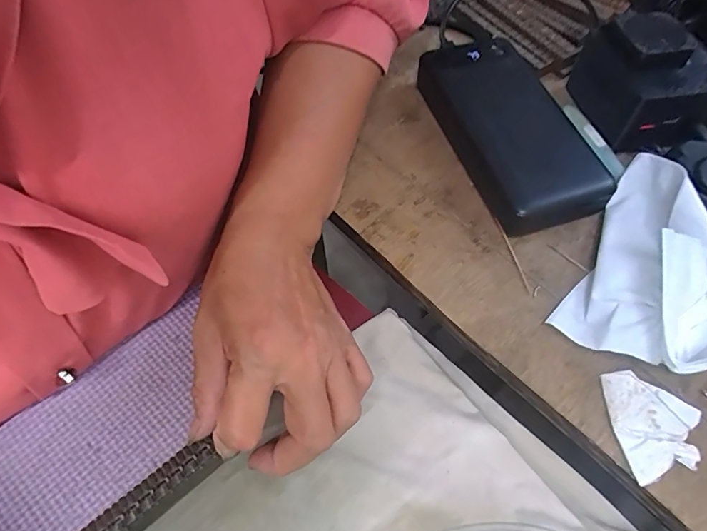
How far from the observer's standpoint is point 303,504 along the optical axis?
22.8 cm

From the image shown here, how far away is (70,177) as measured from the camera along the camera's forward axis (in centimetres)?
17.8

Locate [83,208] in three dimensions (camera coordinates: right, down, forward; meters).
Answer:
(-0.103, -0.022, 0.186)

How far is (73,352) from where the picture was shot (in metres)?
0.240

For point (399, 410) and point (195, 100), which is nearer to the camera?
point (195, 100)

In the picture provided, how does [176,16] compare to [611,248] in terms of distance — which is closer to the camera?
[176,16]

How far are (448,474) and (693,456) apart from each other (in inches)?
4.62

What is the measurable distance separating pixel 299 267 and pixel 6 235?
0.404 feet

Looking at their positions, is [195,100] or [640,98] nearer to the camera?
[195,100]

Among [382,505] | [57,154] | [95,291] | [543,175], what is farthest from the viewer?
[543,175]

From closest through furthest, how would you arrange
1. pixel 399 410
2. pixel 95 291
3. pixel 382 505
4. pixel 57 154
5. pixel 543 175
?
pixel 57 154, pixel 95 291, pixel 382 505, pixel 399 410, pixel 543 175

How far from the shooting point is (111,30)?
6.46 inches

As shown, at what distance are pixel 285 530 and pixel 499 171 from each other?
0.760 ft

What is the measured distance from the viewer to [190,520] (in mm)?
228

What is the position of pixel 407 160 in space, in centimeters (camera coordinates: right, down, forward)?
(3.7, -7.1, 31.4)

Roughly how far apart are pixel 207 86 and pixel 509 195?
0.170 m

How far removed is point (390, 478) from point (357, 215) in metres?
0.157

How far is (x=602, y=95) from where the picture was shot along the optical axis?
12.56 inches

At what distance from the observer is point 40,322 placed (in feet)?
0.707

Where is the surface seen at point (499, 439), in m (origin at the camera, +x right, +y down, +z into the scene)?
(0.080, 0.095, 0.239)

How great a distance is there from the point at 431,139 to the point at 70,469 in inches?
11.62

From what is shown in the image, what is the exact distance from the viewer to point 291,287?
0.770 ft

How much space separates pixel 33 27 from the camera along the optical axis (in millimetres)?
148
